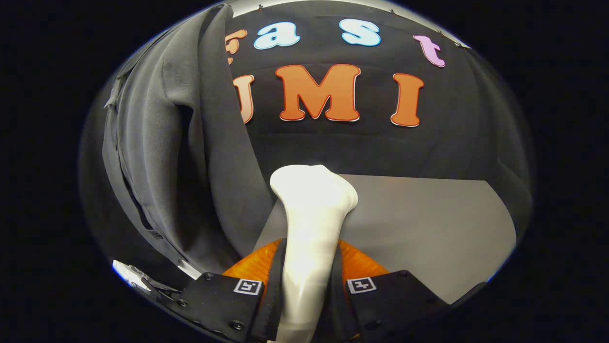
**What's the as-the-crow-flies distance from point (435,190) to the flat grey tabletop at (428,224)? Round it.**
It comes to 11 centimetres.

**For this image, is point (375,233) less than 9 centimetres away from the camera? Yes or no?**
No

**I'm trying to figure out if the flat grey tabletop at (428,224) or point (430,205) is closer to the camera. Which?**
Looks like the flat grey tabletop at (428,224).

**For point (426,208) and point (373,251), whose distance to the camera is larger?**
Point (426,208) is further.

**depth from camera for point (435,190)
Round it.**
I'd say 23 centimetres.

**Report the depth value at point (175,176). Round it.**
About 9 centimetres.

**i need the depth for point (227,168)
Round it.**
Close to 13 centimetres.

